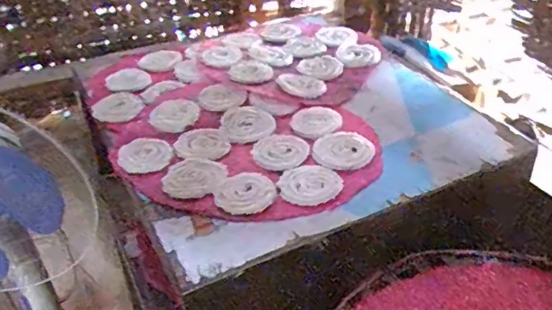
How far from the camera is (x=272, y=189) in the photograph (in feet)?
2.190

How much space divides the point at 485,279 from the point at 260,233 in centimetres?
25.3

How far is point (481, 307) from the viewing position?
0.549 m

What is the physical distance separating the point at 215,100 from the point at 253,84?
2.75 inches

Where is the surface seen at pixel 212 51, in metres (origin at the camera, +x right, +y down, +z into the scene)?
(-0.118, -0.193, 0.981)

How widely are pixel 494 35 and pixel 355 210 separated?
105.2 cm

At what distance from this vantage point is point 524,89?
3.558 feet

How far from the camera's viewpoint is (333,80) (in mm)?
899

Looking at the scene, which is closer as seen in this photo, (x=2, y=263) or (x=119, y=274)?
(x=2, y=263)

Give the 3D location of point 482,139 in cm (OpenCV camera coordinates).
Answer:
(29.1, -2.2, 74.2)

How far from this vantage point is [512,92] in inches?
42.94

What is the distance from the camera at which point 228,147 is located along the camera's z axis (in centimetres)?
74.4

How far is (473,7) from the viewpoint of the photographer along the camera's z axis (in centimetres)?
145.1

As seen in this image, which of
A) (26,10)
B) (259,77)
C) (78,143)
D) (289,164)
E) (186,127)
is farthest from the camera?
(78,143)

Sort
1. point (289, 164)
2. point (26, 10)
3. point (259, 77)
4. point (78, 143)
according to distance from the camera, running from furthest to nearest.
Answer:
1. point (78, 143)
2. point (26, 10)
3. point (259, 77)
4. point (289, 164)

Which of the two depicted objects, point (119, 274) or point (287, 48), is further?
point (119, 274)

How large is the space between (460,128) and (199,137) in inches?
14.87

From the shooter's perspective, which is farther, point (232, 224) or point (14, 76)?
point (14, 76)

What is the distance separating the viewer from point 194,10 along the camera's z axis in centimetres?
123.3

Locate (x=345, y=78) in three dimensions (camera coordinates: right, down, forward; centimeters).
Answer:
(11.8, -13.0, 89.9)

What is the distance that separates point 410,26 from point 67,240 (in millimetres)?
909

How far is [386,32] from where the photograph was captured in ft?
4.340

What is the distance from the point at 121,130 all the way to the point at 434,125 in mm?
462
